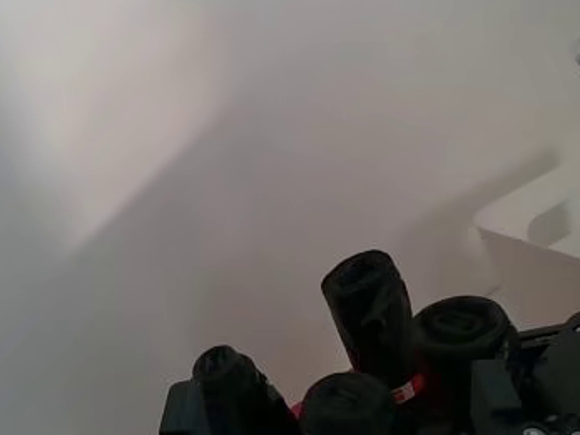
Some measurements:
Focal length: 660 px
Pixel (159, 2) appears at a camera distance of 0.458 m.
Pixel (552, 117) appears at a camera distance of 0.623 m.
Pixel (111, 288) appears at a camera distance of 0.474 m.
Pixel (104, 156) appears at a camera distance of 0.458 m.
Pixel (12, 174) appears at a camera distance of 0.435 m.
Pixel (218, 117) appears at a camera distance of 0.488 m.
